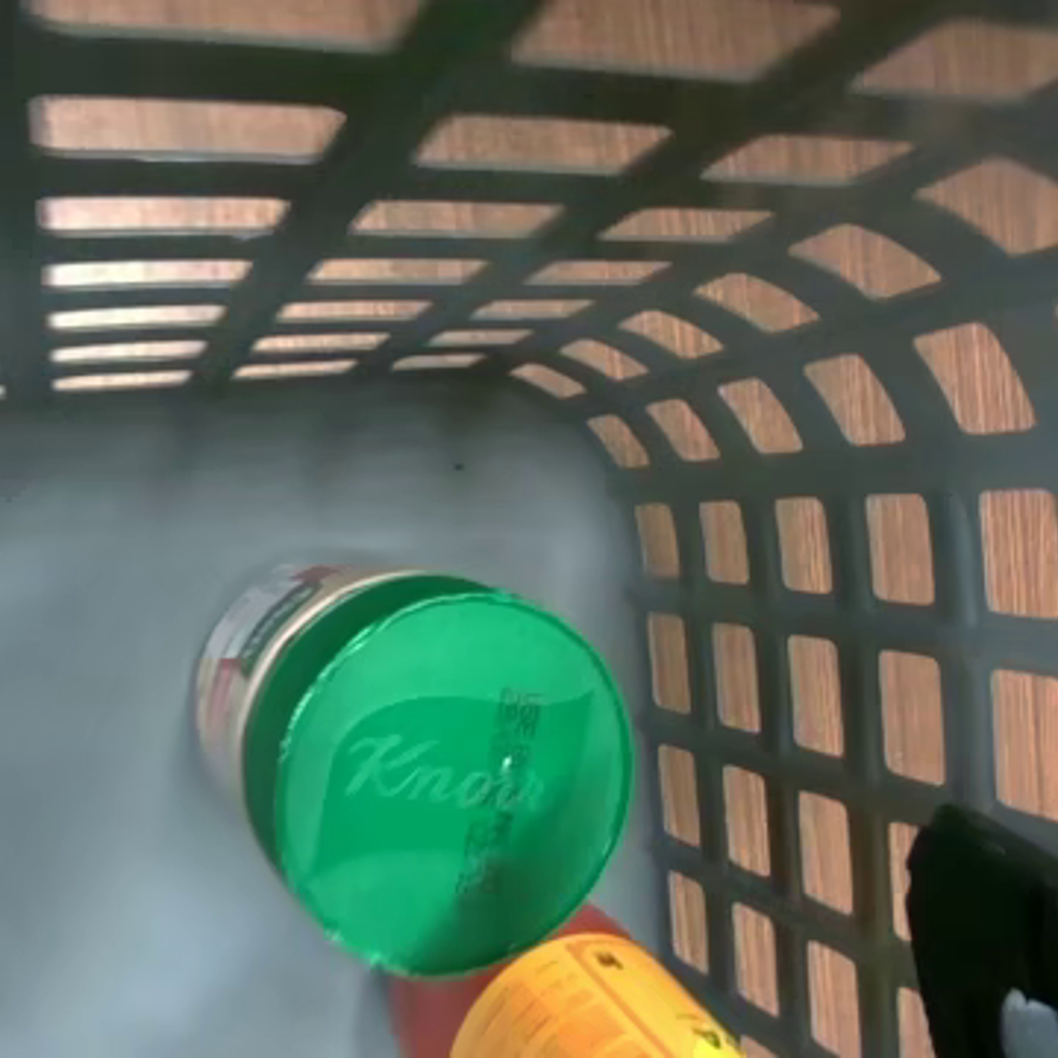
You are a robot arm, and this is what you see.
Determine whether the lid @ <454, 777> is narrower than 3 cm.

No.

